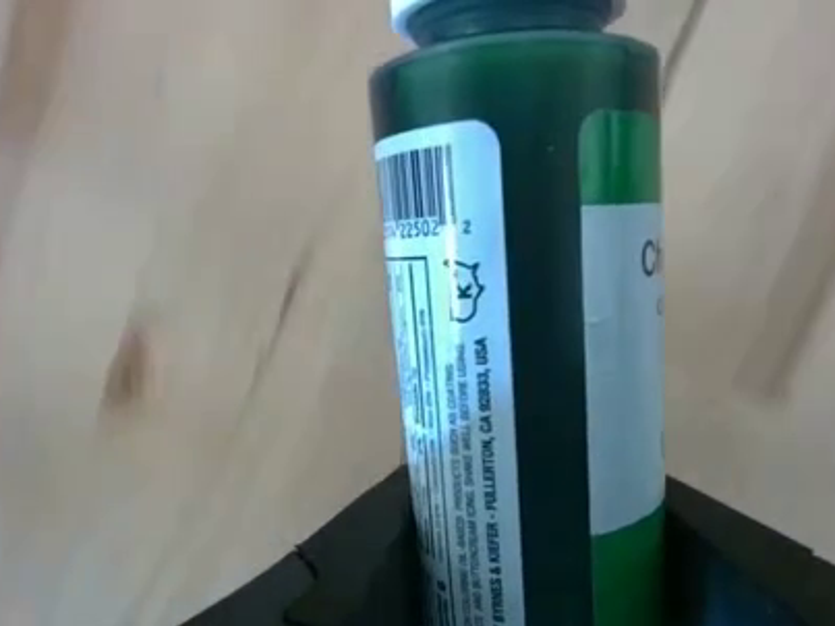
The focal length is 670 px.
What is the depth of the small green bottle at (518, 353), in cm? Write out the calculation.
Actual size ≈ 3.0 cm
Edges: (395, 356), (661, 350)
Size in the image = √((661 - 395)² + (356 - 350)²) = 266 px
Distance from the camera = focal length × actual size / size in the image = 670 × 3.0 / 266 = 7.6 cm
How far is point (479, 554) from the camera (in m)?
0.08
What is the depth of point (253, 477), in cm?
14.0
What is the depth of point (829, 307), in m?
0.13
